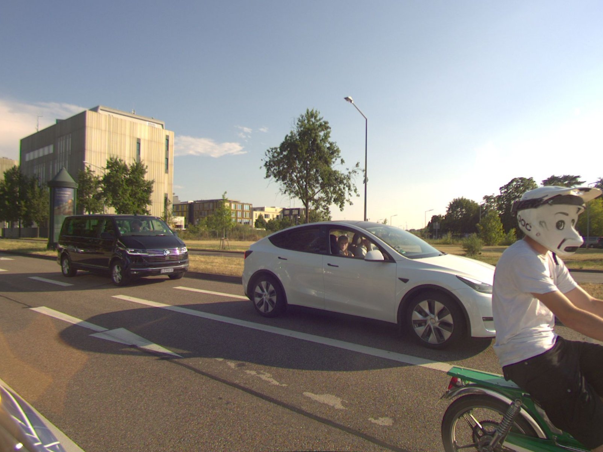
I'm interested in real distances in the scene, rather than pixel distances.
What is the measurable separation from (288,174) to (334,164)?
153 inches

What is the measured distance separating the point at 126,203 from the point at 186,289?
134 feet

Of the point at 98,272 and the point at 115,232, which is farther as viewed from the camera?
the point at 115,232

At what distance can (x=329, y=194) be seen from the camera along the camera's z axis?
30222 mm

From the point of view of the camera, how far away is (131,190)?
1876 inches

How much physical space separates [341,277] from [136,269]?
6586 millimetres

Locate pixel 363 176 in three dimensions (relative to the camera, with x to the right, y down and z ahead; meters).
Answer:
(4.72, -3.61, 28.22)

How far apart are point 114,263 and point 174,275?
1.68m

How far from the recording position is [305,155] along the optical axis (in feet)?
87.4

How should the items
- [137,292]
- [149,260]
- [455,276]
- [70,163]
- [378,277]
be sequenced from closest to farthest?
[455,276]
[378,277]
[137,292]
[149,260]
[70,163]

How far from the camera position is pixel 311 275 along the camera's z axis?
578cm

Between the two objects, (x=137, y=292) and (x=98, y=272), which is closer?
(x=137, y=292)

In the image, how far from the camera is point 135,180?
4718cm

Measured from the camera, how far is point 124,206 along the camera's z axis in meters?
45.0

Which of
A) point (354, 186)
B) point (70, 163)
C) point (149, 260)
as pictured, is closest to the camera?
point (149, 260)

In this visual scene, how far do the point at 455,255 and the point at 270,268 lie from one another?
292 cm

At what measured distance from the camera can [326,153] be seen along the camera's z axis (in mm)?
27147

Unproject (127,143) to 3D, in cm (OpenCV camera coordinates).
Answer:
(-3517, -1634, 7824)

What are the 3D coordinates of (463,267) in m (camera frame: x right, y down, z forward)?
(2.09, 0.53, 4.74)

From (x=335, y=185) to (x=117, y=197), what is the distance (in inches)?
1285

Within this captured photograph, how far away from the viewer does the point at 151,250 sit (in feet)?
33.2

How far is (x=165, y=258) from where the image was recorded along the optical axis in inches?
408
